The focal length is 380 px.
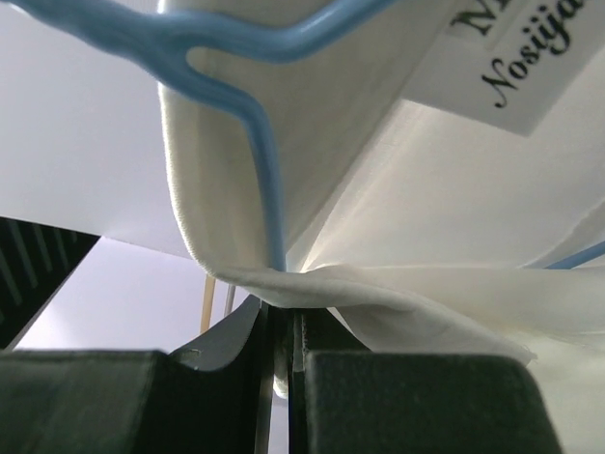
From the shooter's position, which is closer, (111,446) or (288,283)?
(111,446)

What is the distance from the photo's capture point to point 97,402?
0.100 ft

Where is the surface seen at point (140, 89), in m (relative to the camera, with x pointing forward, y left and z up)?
(0.508, 0.217, 0.184)

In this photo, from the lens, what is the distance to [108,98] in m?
0.523

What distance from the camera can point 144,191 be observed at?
0.659 m

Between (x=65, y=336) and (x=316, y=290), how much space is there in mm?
763

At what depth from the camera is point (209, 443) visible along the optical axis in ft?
0.145

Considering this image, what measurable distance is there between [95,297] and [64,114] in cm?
36.1

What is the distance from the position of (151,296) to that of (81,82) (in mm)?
423

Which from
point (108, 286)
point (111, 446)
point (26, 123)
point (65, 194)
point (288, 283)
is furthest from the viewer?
point (108, 286)

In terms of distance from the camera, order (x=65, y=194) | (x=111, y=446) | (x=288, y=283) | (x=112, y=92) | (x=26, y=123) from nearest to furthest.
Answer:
(x=111, y=446)
(x=288, y=283)
(x=112, y=92)
(x=26, y=123)
(x=65, y=194)

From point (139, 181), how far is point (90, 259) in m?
0.259

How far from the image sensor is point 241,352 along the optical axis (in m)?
0.073

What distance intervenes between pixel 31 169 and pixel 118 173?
0.166m

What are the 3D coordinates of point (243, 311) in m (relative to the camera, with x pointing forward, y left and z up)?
(0.101, 0.016, -0.023)

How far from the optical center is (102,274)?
30.22 inches

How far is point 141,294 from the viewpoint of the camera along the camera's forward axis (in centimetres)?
76.5

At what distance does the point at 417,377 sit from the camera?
3.2 cm

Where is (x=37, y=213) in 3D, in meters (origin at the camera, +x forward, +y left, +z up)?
(0.756, 0.534, 0.026)

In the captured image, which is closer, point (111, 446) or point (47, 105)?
point (111, 446)

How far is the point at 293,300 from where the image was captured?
0.322 ft

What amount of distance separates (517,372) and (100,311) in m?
0.822

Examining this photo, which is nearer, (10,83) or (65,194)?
(10,83)
